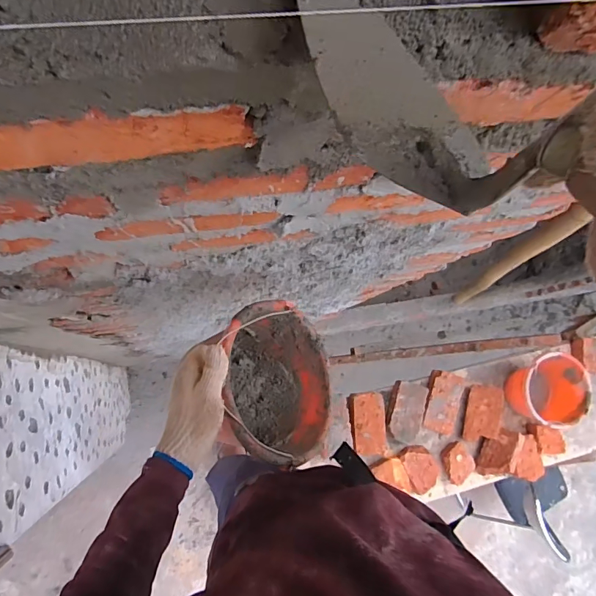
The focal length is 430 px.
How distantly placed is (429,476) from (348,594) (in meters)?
1.26

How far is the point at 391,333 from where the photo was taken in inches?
108.25

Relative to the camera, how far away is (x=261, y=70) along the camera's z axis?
0.817 feet

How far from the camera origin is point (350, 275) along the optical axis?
79.7 cm

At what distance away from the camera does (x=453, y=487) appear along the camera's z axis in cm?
138.9

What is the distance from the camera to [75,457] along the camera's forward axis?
4.019 ft

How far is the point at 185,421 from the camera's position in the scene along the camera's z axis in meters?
0.43

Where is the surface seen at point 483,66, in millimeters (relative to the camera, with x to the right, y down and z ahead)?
(110, -137, 285)

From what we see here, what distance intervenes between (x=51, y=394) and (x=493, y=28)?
1245 mm

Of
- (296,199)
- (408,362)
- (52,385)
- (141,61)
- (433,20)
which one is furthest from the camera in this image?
(408,362)

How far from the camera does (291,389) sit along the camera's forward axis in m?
0.71

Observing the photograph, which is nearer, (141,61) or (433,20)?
(141,61)

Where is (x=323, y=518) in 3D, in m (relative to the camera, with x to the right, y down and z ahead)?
(0.020, 0.176, 0.324)

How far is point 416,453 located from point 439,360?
120.8cm

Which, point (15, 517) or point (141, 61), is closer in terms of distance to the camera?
point (141, 61)

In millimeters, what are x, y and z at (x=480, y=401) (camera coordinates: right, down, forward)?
(610, 358, 1467)

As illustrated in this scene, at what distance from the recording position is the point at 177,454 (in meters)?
0.42

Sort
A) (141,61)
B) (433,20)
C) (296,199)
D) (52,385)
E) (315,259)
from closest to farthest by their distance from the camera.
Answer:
(141,61) → (433,20) → (296,199) → (315,259) → (52,385)

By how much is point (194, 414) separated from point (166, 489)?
82mm

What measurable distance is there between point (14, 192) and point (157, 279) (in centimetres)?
27.5

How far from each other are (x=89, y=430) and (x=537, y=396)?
1598 mm

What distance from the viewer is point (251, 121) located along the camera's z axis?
277 millimetres
